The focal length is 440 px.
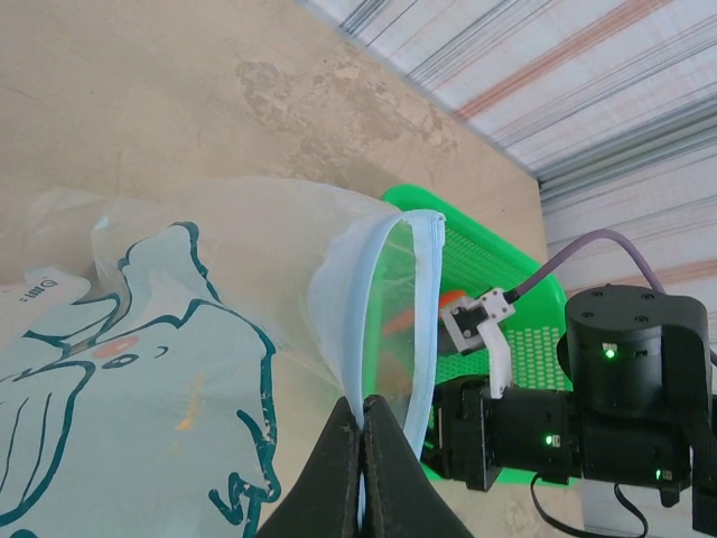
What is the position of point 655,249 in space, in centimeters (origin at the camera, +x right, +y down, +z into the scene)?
(53.6, -3.0, 76.7)

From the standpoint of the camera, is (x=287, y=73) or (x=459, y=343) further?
(x=287, y=73)

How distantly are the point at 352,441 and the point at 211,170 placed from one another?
14.37 inches

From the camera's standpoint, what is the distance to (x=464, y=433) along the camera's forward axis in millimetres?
290

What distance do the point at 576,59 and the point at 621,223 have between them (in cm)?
32.9

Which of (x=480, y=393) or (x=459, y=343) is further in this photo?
(x=459, y=343)

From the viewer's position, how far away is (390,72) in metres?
0.634

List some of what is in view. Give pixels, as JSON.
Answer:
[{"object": "zipper", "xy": [360, 302]}]

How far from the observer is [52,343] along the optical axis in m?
0.271

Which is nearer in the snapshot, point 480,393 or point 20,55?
point 480,393

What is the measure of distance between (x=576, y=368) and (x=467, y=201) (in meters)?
0.457

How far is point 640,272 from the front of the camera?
0.776 metres

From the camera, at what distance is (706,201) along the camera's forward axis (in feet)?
2.385

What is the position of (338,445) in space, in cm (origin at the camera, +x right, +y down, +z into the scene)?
(-0.3, 3.0, 7.3)

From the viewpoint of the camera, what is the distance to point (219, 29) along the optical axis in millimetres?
444

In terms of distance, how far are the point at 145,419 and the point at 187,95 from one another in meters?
0.282

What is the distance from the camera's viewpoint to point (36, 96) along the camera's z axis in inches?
12.40

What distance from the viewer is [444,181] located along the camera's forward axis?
654 mm
